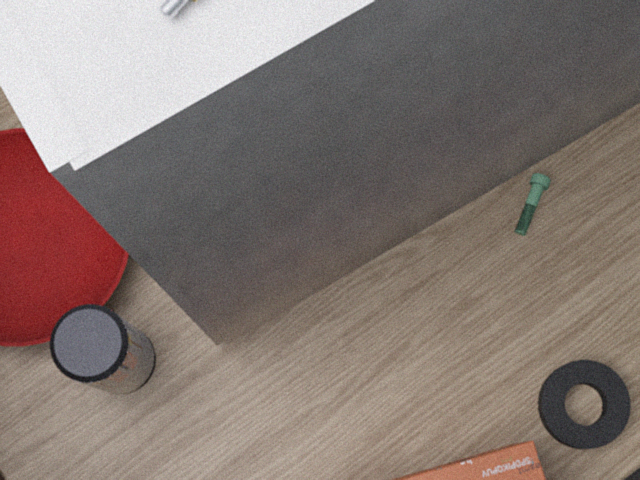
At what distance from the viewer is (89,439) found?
36.70 inches

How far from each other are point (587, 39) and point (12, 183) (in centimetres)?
50.3

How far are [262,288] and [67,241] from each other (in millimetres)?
229

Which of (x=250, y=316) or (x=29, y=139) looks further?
(x=29, y=139)

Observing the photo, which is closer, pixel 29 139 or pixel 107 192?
pixel 107 192

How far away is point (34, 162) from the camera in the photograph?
3.145 feet

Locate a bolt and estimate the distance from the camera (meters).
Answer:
[532, 202], 0.949 meters

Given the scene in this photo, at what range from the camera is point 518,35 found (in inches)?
21.94

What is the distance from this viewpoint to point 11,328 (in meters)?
0.930

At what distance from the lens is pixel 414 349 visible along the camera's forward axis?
941mm

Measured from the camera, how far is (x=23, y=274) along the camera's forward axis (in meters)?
0.953

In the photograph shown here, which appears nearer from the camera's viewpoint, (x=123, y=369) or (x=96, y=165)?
(x=96, y=165)

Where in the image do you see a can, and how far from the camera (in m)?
(102, 350), 0.810 m

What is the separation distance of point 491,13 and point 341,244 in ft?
1.085

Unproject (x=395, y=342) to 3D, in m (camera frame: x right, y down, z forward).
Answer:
(0.058, 0.079, 0.943)

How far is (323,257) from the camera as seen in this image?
2.684ft

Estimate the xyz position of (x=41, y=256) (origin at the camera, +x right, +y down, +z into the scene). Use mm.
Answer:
(-219, 13, 955)

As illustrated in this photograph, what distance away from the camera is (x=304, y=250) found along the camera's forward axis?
0.756m

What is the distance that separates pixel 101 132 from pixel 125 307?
22.23 inches
